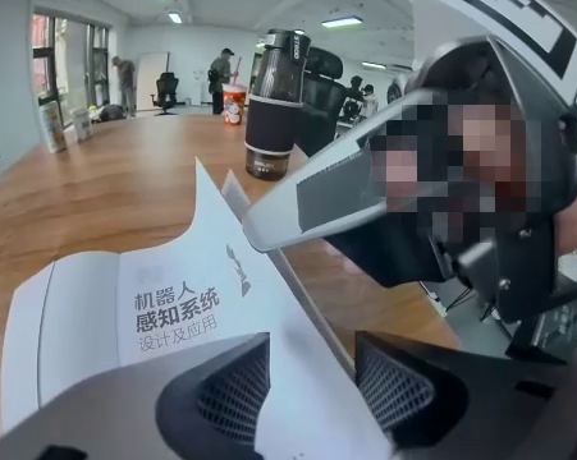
So how far is the lifted page at (279, 329) from pixel (358, 65)?
Answer: 675.0 cm
Which is closer: pixel (225, 304), pixel (390, 297)?
Answer: Pixel (225, 304)
What's the front-to-back distance from the lifted page at (279, 329) to pixel (172, 118), relative to the camera?
Answer: 48.1 cm
Depth check: is pixel (415, 298) in front of pixel (314, 147) from the camera's point of view? Answer yes or no.
Answer: Yes
At what distance from the camera does pixel (270, 239) appear?
Answer: 10.6 cm
Estimate the camera's range to pixel (358, 65).
Answer: 441.5 cm
